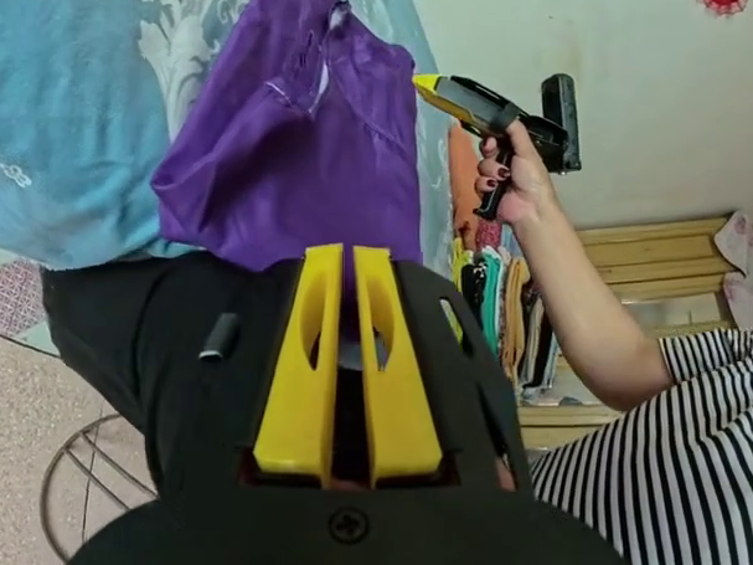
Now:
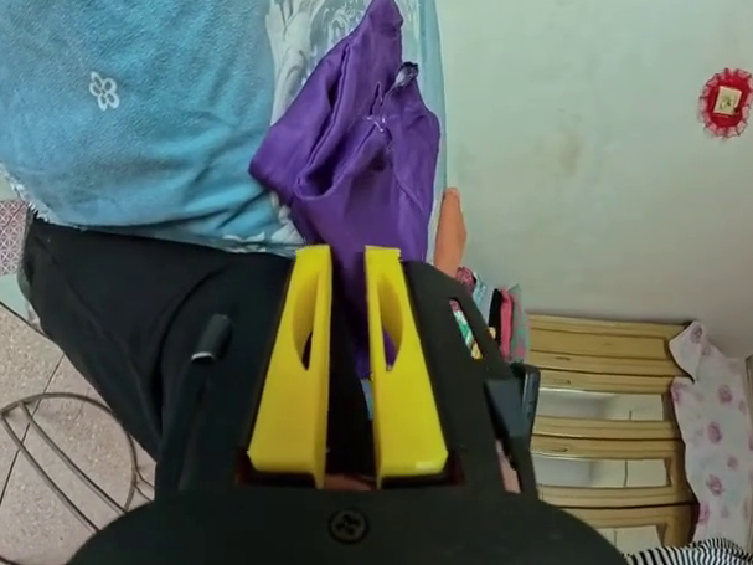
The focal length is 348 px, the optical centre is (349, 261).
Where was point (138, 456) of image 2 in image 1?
hidden
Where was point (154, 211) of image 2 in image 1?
[106, 251]
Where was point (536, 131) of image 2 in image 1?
[529, 43]
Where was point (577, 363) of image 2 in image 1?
[624, 274]
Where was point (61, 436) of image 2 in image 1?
[126, 454]
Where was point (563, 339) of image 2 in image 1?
[607, 252]
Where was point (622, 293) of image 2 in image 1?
[658, 195]
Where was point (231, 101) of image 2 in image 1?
[120, 142]
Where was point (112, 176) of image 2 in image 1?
[63, 233]
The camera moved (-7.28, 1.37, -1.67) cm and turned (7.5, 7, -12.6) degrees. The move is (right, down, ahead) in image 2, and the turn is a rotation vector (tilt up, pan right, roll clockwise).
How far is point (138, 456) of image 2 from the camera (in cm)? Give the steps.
Match in image 1: hidden, so can't triangulate
Estimated depth ≈ 72.6 cm
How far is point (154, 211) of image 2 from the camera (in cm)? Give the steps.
Match in image 1: (106, 251)
Lens distortion: too large to triangulate
Estimated depth ≈ 22.9 cm
